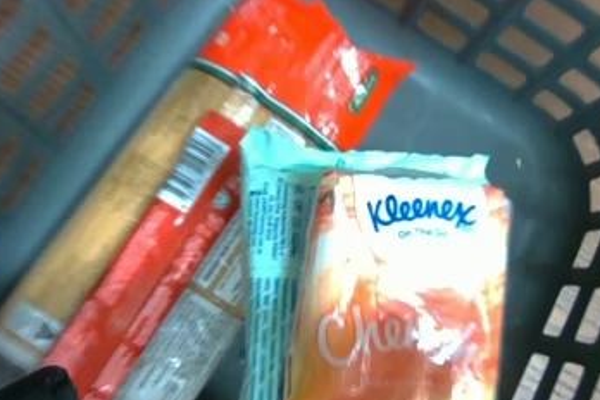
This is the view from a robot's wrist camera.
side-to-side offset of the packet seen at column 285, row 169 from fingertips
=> Left: 2 cm
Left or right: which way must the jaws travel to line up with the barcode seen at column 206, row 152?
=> Left
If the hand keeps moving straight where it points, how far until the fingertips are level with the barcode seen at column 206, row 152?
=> 14 cm
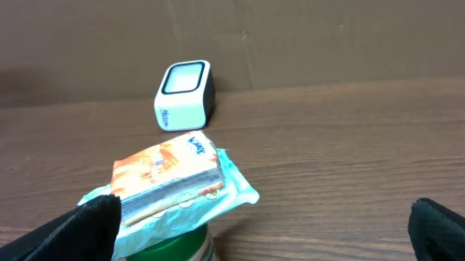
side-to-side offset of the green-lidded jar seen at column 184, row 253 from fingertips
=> Left: 6 cm
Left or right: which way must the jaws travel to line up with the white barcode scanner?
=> Left
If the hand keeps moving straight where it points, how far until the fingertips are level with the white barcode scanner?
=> 39 cm
